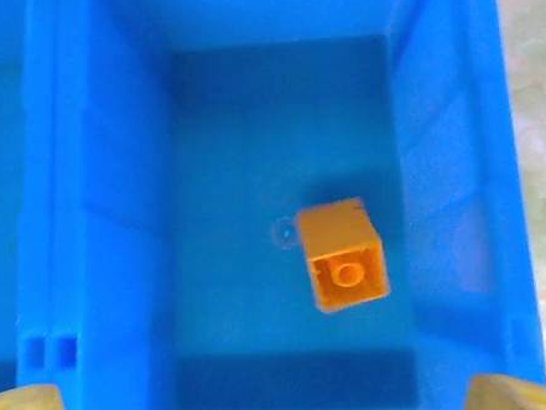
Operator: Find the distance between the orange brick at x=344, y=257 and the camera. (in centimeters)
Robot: 21.9
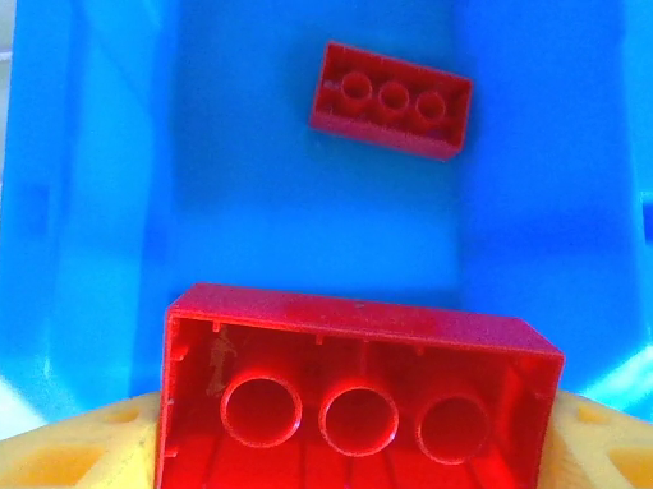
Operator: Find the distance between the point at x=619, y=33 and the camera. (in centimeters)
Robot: 12.5
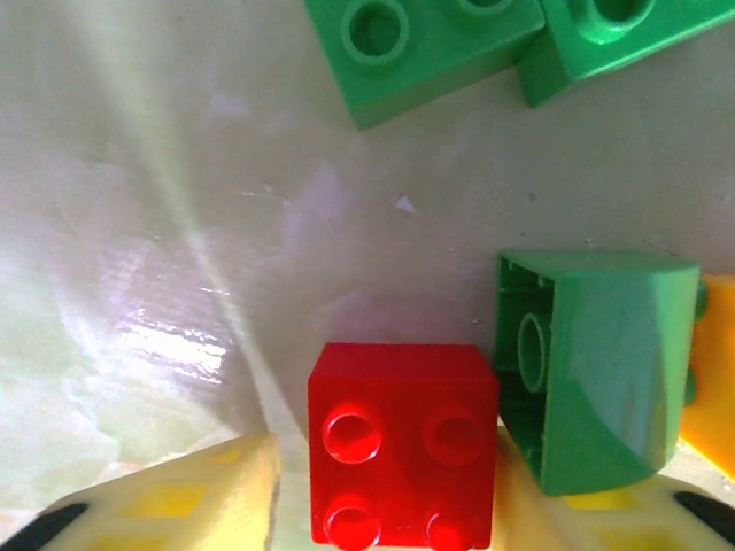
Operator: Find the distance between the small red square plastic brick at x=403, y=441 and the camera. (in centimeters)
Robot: 7.2
